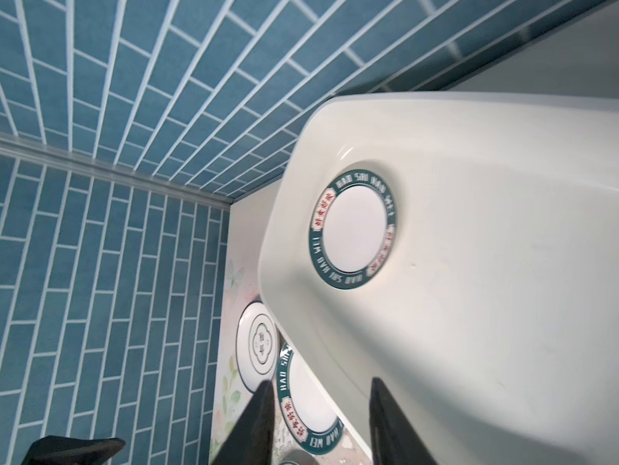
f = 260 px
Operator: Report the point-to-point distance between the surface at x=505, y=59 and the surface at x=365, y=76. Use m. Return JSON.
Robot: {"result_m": 0.163}
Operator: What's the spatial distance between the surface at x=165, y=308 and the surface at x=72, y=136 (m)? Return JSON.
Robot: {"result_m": 0.421}
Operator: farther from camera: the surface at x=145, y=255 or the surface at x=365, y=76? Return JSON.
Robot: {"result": "surface at x=145, y=255"}
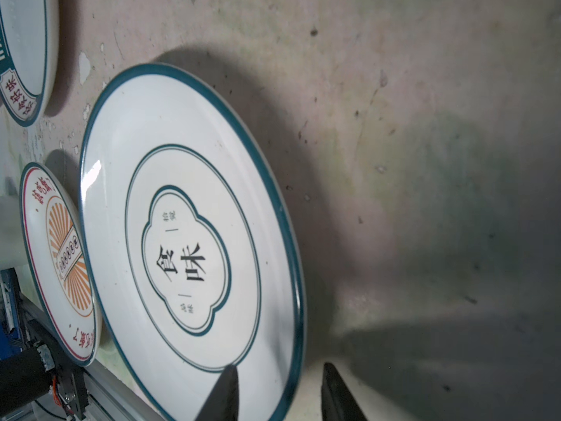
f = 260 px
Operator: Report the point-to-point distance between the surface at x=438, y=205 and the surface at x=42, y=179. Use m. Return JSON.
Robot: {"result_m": 0.313}
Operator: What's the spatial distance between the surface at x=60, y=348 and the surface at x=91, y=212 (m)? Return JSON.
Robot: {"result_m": 0.267}
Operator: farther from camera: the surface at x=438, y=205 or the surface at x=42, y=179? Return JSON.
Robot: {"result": "surface at x=42, y=179"}
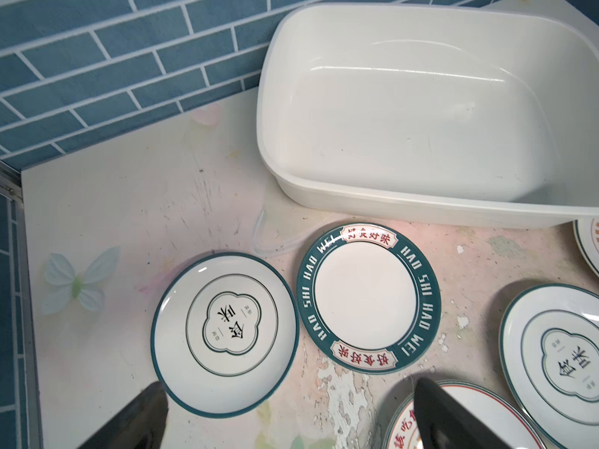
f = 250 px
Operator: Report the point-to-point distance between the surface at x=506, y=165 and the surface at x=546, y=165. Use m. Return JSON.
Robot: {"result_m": 0.056}
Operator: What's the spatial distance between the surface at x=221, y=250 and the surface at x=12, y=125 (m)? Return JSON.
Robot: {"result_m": 0.361}
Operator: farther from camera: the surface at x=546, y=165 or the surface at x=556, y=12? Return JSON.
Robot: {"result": "surface at x=556, y=12"}
